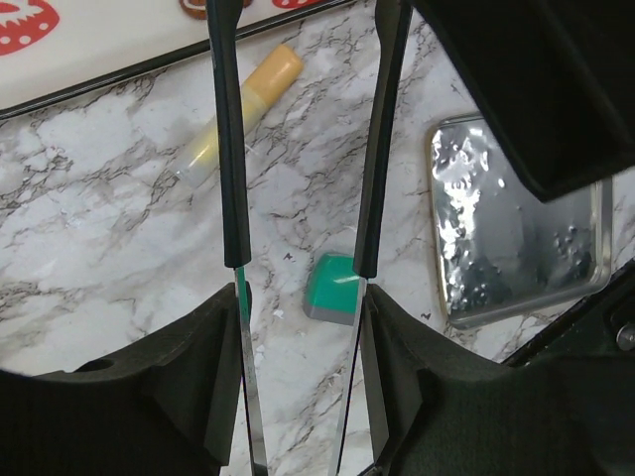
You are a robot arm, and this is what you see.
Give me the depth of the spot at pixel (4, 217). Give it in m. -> Approximately 0.254 meters.
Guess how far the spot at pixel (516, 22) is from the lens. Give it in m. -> It's 0.084 meters away.
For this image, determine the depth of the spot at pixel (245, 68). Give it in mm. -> About 276 millimeters from the camera.
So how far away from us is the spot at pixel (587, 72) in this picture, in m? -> 0.075 meters from the camera.
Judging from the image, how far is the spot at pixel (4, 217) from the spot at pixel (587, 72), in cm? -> Best guess: 31.7 centimeters.
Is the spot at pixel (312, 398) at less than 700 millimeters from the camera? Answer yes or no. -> yes
